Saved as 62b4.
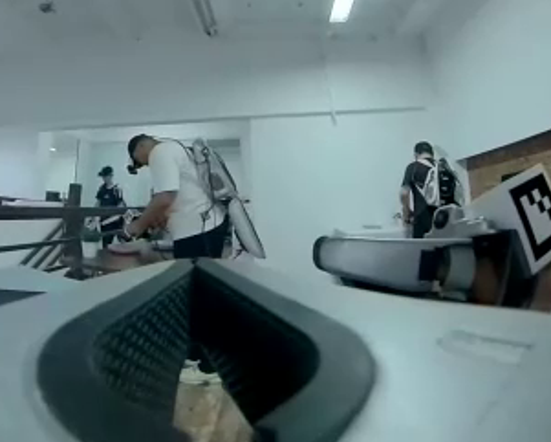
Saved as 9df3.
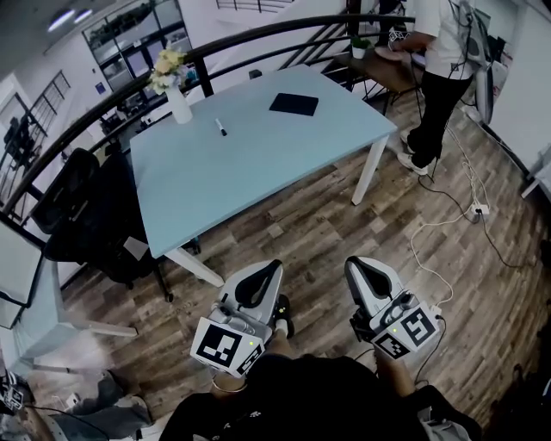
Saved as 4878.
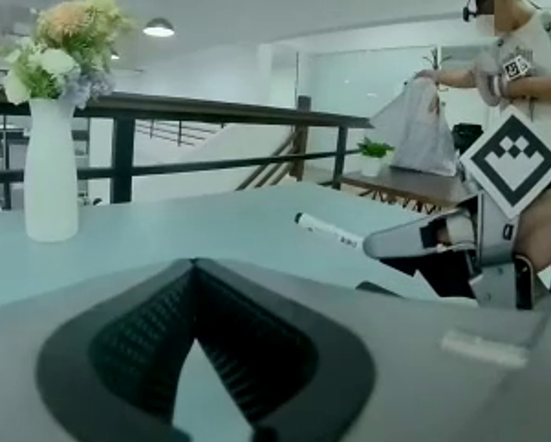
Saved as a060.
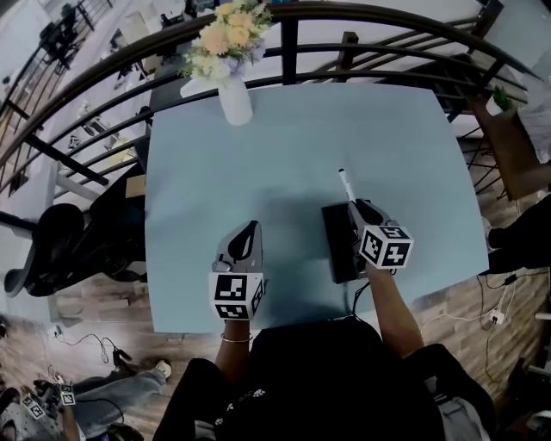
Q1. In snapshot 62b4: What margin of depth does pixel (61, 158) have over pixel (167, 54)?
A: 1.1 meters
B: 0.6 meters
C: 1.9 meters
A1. A

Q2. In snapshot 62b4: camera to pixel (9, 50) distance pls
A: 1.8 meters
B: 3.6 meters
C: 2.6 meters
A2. C

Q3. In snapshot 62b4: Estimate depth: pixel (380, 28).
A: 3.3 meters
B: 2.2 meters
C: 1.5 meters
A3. A

